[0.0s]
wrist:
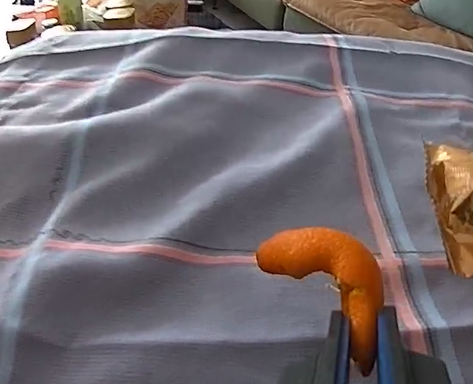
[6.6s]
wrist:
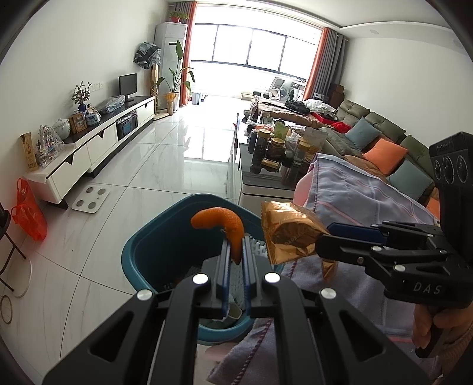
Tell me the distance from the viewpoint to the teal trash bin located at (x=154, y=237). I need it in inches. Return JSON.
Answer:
{"estimate_in": 9.9}
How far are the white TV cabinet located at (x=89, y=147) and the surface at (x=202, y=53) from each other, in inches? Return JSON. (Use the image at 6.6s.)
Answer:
{"estimate_in": 159.3}
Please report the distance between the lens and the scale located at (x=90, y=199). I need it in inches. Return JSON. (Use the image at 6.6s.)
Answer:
{"estimate_in": 41.7}
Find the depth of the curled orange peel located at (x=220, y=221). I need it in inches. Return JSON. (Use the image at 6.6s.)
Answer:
{"estimate_in": 5.2}
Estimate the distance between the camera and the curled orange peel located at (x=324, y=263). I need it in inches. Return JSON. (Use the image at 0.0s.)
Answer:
{"estimate_in": 5.1}
